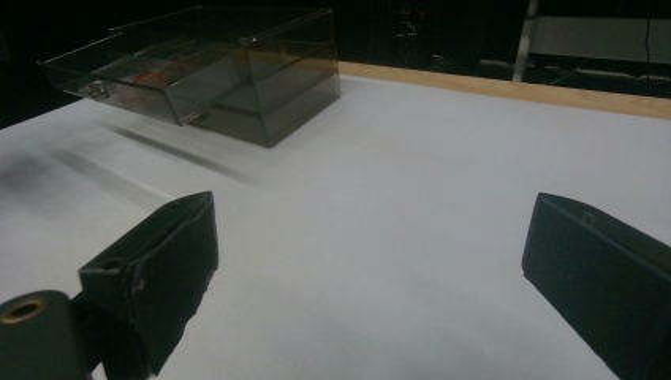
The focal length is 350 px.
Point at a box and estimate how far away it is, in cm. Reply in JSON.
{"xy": [227, 70], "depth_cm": 28.9}
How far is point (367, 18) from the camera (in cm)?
145.5
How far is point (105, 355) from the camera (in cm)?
6.1
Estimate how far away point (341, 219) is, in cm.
25.8
